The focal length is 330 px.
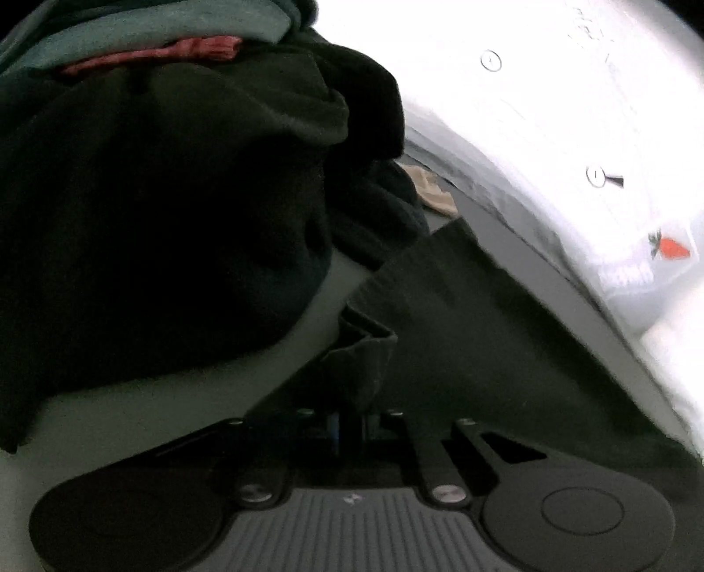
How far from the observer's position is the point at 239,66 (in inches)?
6.12

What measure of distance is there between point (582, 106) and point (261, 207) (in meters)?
0.390

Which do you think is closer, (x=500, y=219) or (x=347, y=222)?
(x=347, y=222)

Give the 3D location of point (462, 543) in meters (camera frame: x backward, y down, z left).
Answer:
(-0.042, 0.039, -0.020)

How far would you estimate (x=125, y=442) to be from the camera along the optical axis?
126mm

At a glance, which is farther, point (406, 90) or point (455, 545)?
point (406, 90)

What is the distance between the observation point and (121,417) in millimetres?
133

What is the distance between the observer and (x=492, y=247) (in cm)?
34.6

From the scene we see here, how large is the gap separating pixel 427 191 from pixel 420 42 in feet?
0.775

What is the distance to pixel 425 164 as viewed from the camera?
43.1 cm

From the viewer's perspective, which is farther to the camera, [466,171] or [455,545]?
[466,171]

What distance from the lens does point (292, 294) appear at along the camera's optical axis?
0.640 feet

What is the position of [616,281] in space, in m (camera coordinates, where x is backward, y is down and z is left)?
(-0.339, -0.037, -0.383)

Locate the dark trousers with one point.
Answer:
(462, 317)

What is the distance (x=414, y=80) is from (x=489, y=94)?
111mm

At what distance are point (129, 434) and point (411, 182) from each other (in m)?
0.339

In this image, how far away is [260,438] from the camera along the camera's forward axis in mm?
81

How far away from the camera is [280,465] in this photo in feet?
0.219
